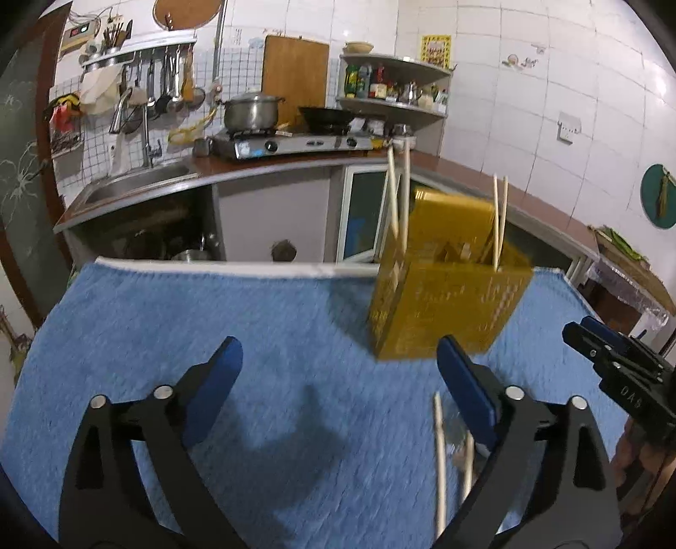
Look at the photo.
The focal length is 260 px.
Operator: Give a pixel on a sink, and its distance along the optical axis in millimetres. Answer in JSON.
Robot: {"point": [135, 186], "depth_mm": 702}
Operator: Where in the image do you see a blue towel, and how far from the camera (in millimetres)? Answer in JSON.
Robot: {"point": [190, 321], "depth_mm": 280}
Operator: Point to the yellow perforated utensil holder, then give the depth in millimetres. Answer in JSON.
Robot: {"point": [448, 292], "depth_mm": 217}
